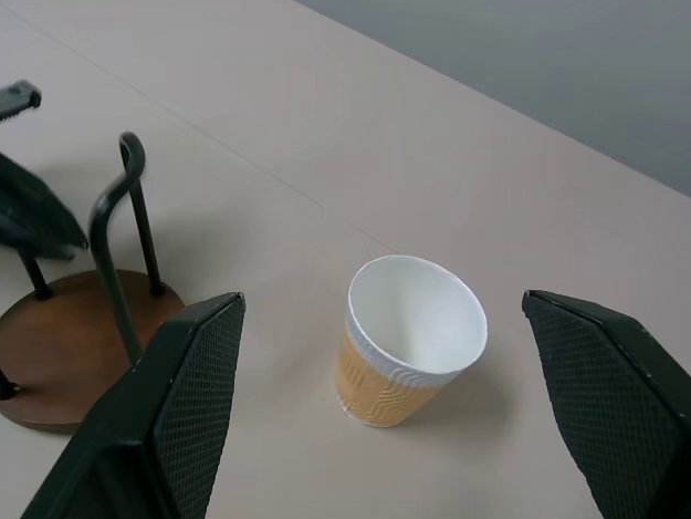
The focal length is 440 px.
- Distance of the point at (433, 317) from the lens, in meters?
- Approximately 0.255 meters.
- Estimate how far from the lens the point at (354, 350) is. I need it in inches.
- Its depth is about 8.6 inches.
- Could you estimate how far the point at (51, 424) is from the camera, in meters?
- Looks like 0.220 meters.
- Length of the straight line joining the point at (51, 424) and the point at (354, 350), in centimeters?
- 16.1 centimeters or so.
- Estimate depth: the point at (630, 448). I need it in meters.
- Roughly 0.067 meters.
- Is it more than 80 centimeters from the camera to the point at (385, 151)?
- No
